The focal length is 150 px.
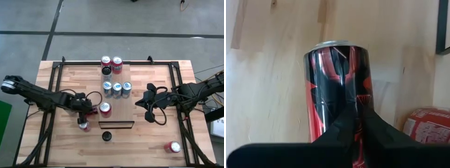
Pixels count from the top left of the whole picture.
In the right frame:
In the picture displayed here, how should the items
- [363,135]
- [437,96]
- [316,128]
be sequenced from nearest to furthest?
[363,135]
[316,128]
[437,96]

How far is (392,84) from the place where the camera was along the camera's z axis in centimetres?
18.3

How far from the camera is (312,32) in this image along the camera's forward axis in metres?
0.194

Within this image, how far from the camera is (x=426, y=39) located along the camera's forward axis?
0.184m

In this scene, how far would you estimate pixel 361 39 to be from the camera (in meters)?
0.189

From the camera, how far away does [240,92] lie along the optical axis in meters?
0.194

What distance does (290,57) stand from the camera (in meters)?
0.194

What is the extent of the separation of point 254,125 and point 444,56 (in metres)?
0.251

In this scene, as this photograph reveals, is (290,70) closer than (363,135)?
No

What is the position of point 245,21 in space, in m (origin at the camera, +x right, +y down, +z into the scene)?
(-0.122, -0.082, 0.201)

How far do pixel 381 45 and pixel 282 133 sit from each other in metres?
0.164

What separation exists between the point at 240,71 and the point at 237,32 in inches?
2.06

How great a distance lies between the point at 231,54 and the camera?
0.652 feet

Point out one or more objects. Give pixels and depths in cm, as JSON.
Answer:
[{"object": "standing red-and-black cola can", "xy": [338, 88], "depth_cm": 11.4}]

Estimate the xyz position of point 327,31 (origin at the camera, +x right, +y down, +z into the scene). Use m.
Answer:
(-0.013, -0.067, 0.193)

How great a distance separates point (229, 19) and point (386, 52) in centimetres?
20.9

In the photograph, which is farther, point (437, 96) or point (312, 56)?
point (437, 96)

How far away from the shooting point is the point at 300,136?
0.608 feet
